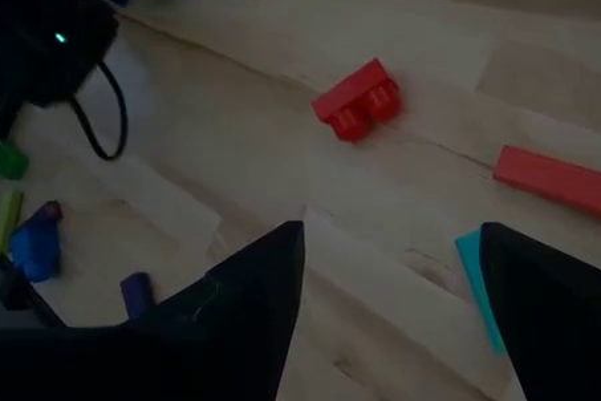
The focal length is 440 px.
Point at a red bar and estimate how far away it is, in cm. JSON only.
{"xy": [563, 179], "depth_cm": 27.3}
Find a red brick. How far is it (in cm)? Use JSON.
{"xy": [358, 98], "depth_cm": 33.1}
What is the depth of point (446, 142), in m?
0.32
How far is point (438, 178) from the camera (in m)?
0.32
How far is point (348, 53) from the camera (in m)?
0.38
